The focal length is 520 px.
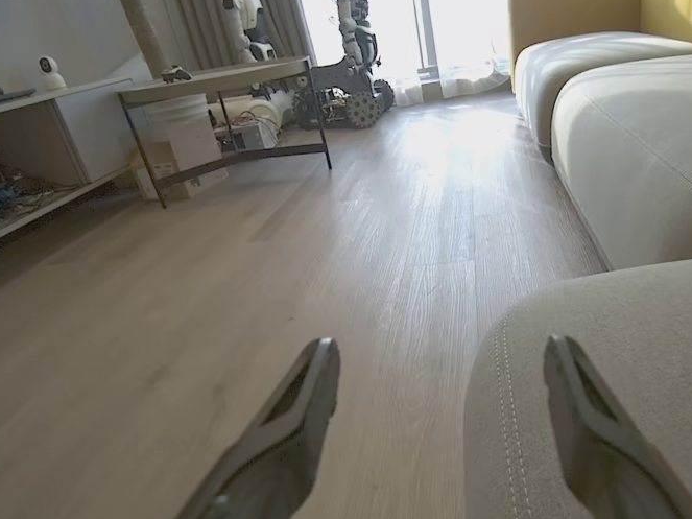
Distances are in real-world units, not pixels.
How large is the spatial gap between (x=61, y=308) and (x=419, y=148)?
1.482 metres

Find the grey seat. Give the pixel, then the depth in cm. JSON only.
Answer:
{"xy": [667, 354], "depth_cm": 27.7}

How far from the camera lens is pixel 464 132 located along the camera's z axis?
7.890ft

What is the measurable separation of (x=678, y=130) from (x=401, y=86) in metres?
2.984

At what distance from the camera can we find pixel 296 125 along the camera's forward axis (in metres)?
3.361

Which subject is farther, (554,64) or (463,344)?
(554,64)

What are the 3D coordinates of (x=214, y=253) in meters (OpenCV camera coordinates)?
(-0.383, -0.017, 1.640)

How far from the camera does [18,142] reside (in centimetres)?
206.7

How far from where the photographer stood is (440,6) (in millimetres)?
3321

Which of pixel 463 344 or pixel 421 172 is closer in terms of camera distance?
pixel 463 344

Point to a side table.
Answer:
(229, 81)

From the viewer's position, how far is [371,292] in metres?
1.181

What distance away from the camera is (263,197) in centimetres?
207.5

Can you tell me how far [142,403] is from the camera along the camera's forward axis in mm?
1014

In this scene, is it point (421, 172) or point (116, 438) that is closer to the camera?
point (116, 438)

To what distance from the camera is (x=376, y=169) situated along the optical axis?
212.3cm

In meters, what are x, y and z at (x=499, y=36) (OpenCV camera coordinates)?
(1.005, -1.471, 3.300)

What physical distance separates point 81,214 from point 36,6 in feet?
2.933

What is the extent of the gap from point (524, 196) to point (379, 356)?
2.691 ft
